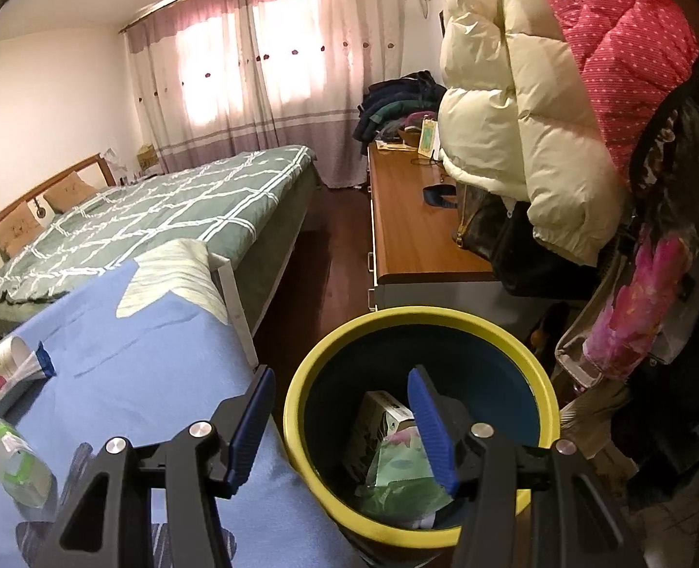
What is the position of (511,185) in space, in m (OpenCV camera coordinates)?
(0.174, -0.107, 0.273)

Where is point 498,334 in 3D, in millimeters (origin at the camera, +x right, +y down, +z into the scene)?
(148, 49, 268)

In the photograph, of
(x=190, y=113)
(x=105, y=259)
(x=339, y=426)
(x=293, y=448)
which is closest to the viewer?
(x=293, y=448)

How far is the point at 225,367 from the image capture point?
0.662ft

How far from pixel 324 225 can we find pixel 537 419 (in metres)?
2.23

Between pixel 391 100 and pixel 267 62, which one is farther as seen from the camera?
pixel 267 62

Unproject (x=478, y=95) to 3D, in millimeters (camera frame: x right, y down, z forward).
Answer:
(139, -203, 252)

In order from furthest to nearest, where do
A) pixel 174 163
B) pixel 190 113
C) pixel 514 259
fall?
pixel 174 163
pixel 190 113
pixel 514 259

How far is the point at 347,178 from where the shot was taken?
275.4 cm

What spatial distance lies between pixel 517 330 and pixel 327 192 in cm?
250.5

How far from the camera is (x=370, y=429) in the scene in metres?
0.32

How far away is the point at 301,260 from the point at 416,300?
1451 mm

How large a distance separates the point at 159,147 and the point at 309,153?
202.9 centimetres

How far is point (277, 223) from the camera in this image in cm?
122.8

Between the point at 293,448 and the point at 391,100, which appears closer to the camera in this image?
the point at 293,448

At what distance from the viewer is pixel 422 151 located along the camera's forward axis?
1.47m

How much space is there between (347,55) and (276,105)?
82.1cm

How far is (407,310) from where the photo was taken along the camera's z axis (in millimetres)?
306

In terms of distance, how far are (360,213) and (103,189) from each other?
2.38 metres

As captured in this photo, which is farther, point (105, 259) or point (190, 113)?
point (190, 113)

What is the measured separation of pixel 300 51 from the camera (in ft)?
6.91

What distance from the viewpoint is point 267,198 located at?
3.681 feet

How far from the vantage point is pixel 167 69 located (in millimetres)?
2082
